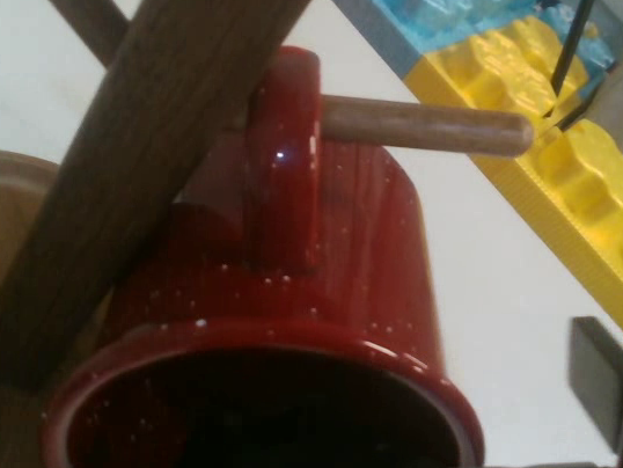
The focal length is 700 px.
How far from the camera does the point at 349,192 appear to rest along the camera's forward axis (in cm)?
16.7

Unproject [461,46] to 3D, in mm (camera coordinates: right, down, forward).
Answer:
(167, -209, 781)

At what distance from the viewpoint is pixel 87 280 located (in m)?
0.177

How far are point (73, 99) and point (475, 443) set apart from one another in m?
0.241

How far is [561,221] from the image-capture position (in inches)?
29.07

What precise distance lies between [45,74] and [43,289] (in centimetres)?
16.6

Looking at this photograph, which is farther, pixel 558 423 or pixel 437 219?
pixel 437 219

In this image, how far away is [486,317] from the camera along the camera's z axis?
0.396m

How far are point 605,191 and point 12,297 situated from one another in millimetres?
668

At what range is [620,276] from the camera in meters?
0.726

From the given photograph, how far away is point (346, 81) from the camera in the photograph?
460 millimetres

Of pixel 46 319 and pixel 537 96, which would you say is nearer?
pixel 46 319

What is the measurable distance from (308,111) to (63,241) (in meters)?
0.069

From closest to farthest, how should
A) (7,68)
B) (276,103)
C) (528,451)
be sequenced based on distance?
1. (276,103)
2. (7,68)
3. (528,451)

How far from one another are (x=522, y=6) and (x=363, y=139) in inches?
38.34

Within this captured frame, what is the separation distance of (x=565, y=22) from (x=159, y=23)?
1014mm

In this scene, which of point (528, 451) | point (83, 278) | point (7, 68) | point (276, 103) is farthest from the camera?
point (528, 451)

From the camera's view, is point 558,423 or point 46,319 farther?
point 558,423

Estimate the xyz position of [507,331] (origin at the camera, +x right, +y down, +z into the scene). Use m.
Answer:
(0.113, 0.056, 0.399)

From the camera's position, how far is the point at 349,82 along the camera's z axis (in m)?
0.460

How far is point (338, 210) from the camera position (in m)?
0.161

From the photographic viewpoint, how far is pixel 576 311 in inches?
17.84

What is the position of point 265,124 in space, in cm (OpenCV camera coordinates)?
(-0.9, -2.2, 13.8)
